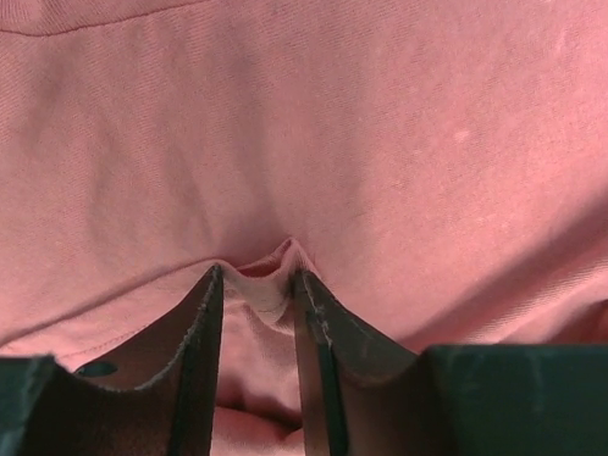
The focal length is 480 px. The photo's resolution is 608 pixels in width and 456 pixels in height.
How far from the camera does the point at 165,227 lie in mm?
140

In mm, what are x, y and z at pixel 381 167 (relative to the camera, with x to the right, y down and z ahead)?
(21, -17, 135)

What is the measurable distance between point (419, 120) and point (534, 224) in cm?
5.2

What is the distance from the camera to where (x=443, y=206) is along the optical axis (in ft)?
0.468

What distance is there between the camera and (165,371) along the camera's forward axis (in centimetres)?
6.9

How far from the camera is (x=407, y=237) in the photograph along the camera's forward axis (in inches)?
5.84

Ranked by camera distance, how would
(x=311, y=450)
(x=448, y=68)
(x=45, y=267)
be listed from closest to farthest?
(x=311, y=450) < (x=448, y=68) < (x=45, y=267)

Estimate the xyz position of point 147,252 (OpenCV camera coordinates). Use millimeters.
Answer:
(-48, 8, 145)

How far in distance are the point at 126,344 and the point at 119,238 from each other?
6.2cm

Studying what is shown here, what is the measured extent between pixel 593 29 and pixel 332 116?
0.065 meters

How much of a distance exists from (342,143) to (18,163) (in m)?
0.088

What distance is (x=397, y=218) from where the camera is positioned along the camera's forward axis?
145 mm

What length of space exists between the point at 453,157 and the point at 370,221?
30mm

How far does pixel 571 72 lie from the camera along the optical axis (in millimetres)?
123

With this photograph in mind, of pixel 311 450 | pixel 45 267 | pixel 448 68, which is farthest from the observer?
pixel 45 267

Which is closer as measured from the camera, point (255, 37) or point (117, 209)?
point (255, 37)

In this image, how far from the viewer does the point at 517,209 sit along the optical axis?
0.145 meters

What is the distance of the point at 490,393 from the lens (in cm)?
3.3

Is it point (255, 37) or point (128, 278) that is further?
point (128, 278)

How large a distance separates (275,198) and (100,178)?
4.9 centimetres

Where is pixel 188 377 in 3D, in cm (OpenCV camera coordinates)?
(-1.8, 2.4, 7.6)

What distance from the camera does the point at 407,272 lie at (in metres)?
0.155
